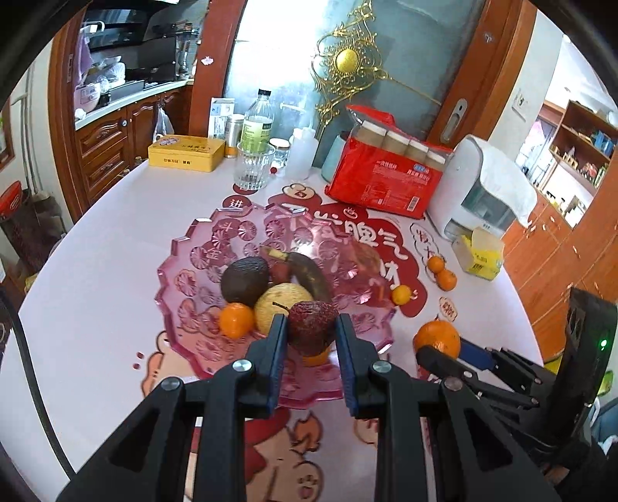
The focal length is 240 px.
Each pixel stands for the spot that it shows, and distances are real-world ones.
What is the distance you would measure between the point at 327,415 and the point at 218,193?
0.434 metres

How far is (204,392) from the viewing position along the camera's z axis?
0.217ft

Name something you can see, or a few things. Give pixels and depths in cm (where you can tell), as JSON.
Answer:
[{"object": "small tangerine", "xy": [237, 319], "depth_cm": 23.2}, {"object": "avocado", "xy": [245, 278], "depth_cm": 26.4}, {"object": "pink glass dish", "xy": [185, 270]}, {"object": "yellow pear", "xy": [283, 310]}, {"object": "browned banana", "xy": [309, 276], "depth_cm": 31.0}, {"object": "wrinkled dark-red fruit", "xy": [313, 324], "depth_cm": 11.8}]

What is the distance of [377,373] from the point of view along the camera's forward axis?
0.236 feet

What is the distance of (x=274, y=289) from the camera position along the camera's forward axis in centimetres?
24.3

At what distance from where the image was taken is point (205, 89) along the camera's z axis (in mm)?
476

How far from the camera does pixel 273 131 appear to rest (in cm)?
59.7

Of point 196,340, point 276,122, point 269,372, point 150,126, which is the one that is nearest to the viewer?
point 269,372

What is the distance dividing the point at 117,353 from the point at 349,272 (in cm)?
33.0

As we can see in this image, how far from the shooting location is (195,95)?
0.486m

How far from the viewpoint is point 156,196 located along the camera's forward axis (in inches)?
15.49

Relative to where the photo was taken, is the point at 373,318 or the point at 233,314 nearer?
the point at 233,314

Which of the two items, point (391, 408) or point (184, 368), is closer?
point (391, 408)

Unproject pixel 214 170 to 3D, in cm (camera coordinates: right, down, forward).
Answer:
(-22.2, -21.7, 50.3)

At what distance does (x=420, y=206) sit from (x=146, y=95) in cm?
174.0

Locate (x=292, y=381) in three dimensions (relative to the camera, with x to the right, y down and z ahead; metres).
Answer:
(-0.015, 0.116, 0.210)

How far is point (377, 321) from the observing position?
0.269 m

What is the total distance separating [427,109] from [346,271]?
0.560 m
